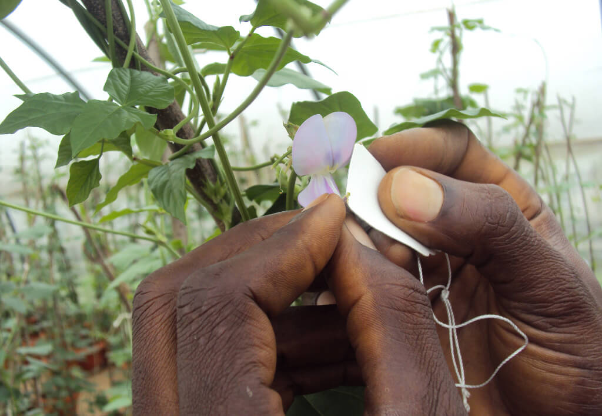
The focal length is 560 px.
Q: Along the viewing direction, how far away is the white string at (x=454, y=334)?
Options: 17 centimetres | 34 centimetres | 9 centimetres
A: 17 centimetres
Q: I'm wondering how far the white string at (x=454, y=334) is from the white paper tag at (x=368, y=197).
Options: 14 centimetres | 5 centimetres | 22 centimetres | 8 centimetres
A: 5 centimetres
Q: The white paper tag at (x=368, y=197) is how far from the camera?
Options: 17 centimetres | 29 centimetres
A: 17 centimetres
Q: I'd like to know how much farther pixel (x=472, y=147) is than pixel (x=184, y=349) from where the camera is.
Options: 7 centimetres | 5 centimetres
A: 7 centimetres
Q: How far back from the lens is pixel (x=314, y=255)?
Options: 8 centimetres | 28 centimetres | 5 centimetres | 15 centimetres
A: 15 centimetres
Q: Estimate the distance that separates pixel (x=314, y=255) and pixel (x=472, y=147).
Options: 19 centimetres | 4 centimetres | 9 centimetres
A: 9 centimetres
Q: what depth is pixel (x=208, y=348) at
Options: 27 centimetres | 13 centimetres | 38 centimetres | 19 centimetres
A: 13 centimetres
